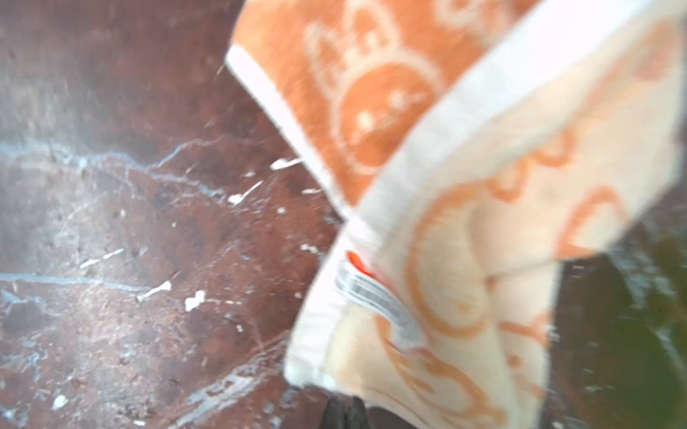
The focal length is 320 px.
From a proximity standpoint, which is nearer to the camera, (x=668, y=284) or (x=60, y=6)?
(x=60, y=6)

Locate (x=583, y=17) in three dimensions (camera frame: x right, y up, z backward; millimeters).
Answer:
(53, 41, -73)

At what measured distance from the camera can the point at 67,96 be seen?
11.6 cm

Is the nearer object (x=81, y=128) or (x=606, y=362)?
(x=81, y=128)

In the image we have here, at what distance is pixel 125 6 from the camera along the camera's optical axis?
122mm

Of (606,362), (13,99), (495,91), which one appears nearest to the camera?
(495,91)

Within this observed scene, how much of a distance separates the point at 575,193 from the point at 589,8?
7.1 centimetres

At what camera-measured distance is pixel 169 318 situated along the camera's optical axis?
123 mm

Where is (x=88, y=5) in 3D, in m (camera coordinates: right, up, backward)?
(-0.093, 0.071, -0.119)

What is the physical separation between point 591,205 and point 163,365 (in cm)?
17.4

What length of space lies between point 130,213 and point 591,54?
14.8 centimetres

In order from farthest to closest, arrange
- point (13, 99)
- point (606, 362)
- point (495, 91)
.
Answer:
point (606, 362), point (13, 99), point (495, 91)

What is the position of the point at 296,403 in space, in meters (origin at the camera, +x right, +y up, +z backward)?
(-0.020, -0.076, -0.136)

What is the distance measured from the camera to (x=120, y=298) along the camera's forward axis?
0.12m

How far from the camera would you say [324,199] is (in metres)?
0.14

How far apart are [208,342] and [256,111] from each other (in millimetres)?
89

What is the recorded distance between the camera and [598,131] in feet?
0.41

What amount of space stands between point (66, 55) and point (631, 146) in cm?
21.1

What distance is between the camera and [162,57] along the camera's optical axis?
0.12 metres

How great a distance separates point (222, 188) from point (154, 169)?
2.5 centimetres

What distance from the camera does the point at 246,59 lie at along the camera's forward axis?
114 millimetres

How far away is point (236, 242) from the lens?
0.13 m

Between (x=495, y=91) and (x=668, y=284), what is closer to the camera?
(x=495, y=91)
